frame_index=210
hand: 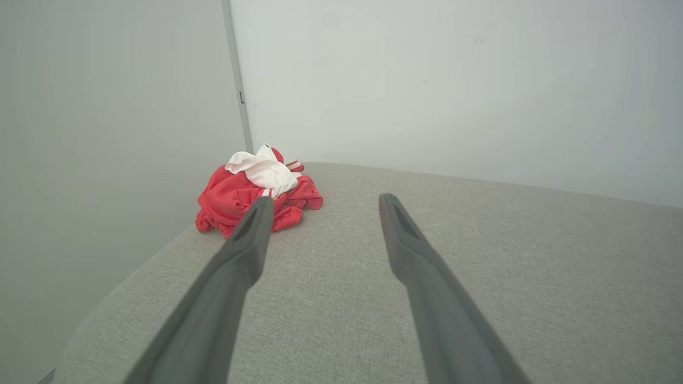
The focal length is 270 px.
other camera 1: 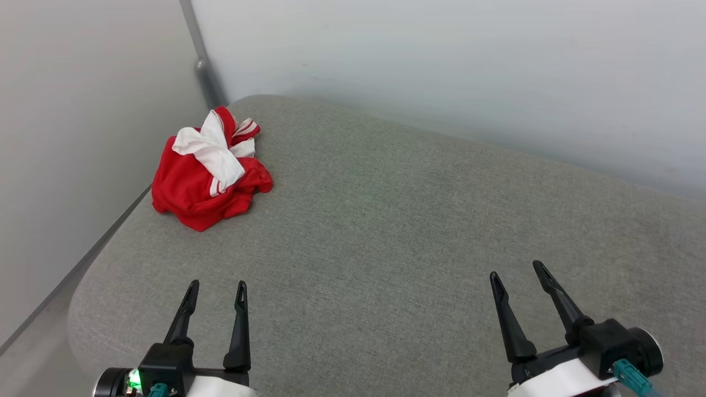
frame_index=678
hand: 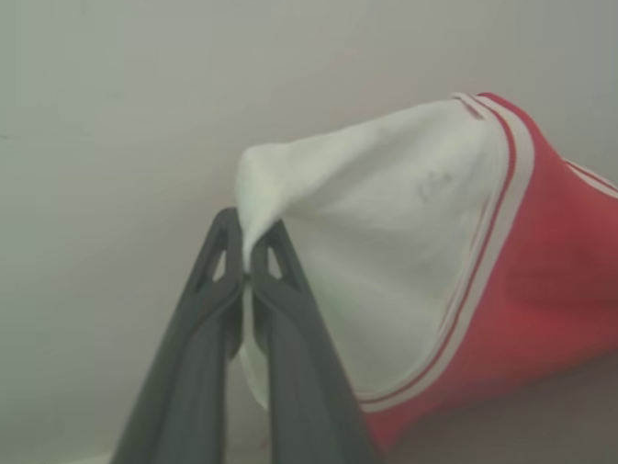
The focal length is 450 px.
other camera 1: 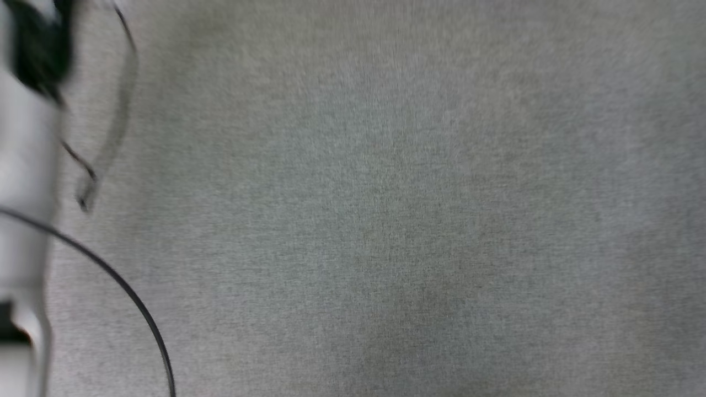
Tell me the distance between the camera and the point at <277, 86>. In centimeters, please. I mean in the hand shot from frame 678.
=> 31.5 cm
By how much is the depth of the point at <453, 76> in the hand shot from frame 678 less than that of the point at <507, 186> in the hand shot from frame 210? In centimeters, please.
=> 10.9 cm
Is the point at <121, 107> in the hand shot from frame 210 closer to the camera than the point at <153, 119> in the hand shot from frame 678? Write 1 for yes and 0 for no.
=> 0
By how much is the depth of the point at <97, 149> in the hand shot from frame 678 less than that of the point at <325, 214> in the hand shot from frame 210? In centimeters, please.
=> 8.7 cm
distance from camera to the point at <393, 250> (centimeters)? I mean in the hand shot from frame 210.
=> 8.7 cm
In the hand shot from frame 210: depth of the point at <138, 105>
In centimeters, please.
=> 53.5 cm
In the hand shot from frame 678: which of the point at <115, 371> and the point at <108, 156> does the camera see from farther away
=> the point at <115, 371>
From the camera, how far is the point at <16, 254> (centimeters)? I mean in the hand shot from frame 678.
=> 31.4 cm
